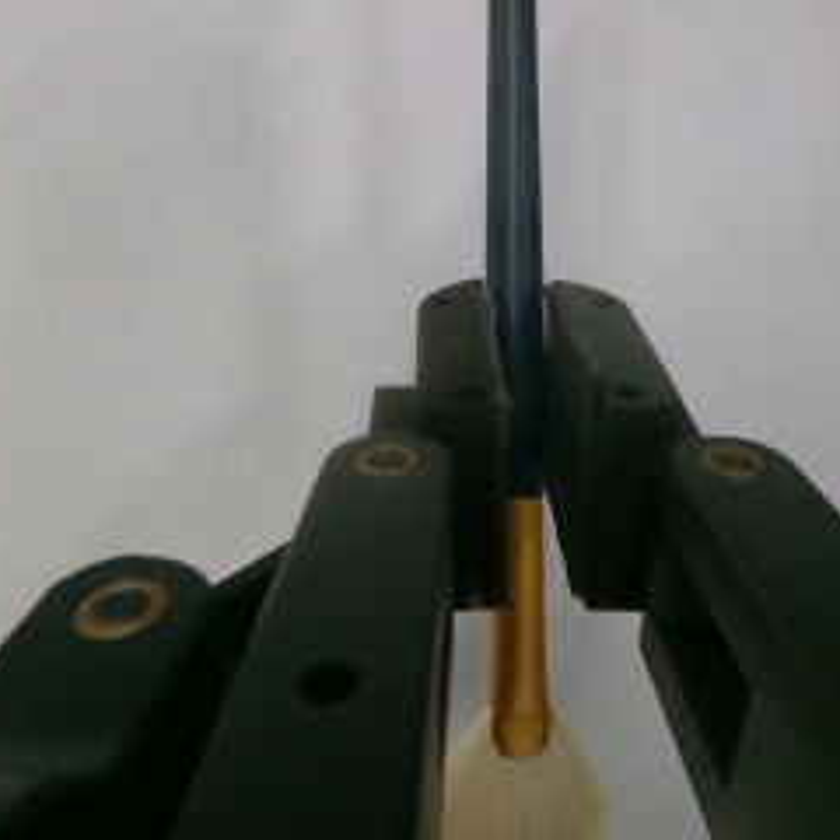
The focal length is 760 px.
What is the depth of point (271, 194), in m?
0.159
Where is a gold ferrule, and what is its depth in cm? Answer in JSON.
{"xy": [519, 691], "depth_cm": 10.1}
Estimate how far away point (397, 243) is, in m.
0.159
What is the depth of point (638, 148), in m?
0.167
